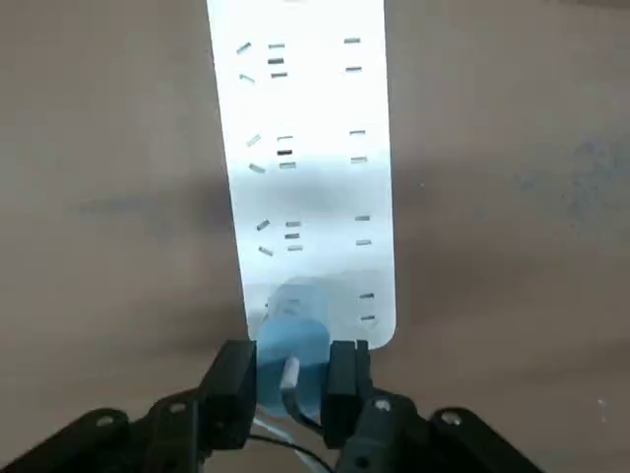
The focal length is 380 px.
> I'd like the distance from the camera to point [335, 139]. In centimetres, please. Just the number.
18.3
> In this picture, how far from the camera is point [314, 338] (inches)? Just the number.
5.3
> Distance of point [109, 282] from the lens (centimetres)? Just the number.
21.8
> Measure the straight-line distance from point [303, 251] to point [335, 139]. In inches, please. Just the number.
2.3
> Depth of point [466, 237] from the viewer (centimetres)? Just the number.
22.0
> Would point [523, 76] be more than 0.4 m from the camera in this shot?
No
